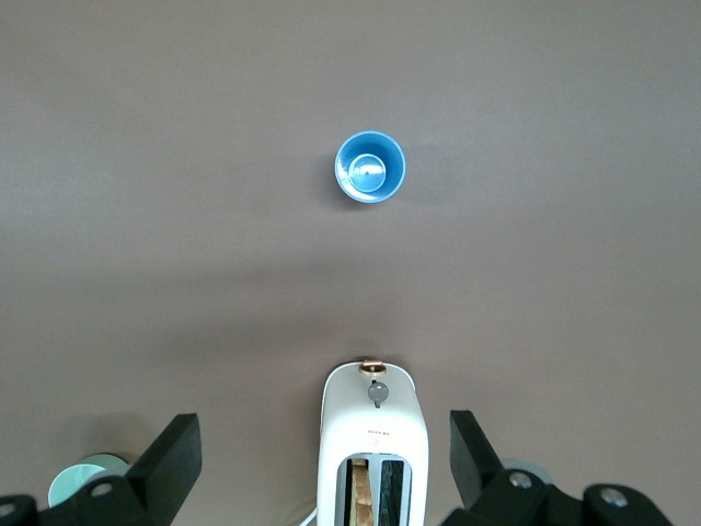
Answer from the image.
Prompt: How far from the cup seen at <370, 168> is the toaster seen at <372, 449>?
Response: 35.8 cm.

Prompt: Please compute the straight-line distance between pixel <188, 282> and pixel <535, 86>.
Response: 56.7 cm.

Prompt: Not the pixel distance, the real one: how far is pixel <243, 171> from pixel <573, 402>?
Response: 60.9 cm.

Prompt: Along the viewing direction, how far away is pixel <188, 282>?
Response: 62.7 cm.

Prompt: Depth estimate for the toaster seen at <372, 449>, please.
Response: 48.7 cm.

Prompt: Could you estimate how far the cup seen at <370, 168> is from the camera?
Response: 58.1 cm.

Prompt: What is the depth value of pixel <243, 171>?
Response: 60.2 cm.

